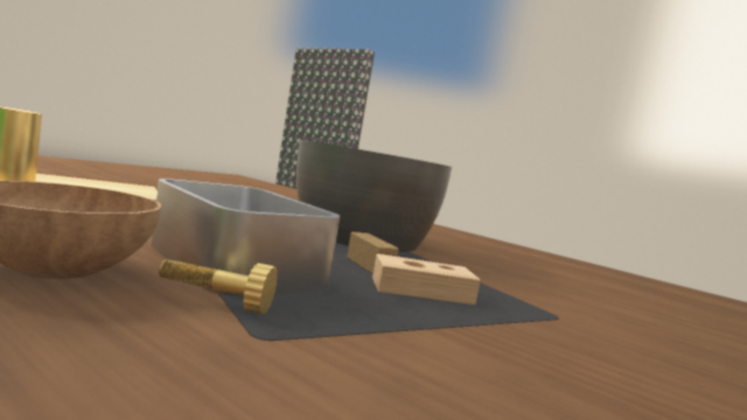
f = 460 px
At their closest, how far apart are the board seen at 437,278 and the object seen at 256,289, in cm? about 8 centimetres
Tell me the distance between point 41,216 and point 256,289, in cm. about 10 centimetres
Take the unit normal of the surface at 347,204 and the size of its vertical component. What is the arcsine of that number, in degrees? about 13 deg
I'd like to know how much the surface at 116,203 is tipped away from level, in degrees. about 82 deg
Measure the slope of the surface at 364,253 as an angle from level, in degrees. about 90 deg
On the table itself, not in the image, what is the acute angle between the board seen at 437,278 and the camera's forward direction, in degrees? about 82 deg
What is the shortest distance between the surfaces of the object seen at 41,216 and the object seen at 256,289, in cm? about 2 centimetres
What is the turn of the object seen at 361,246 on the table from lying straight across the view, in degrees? about 62 deg
